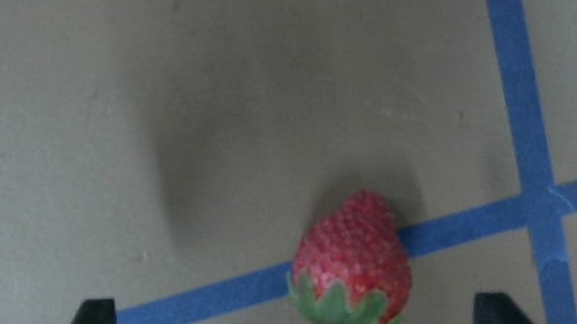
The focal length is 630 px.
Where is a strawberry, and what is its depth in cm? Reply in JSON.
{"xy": [351, 281], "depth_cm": 15.1}
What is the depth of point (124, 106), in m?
0.17
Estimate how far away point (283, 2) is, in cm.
16.7
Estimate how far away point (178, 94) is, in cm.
16.9
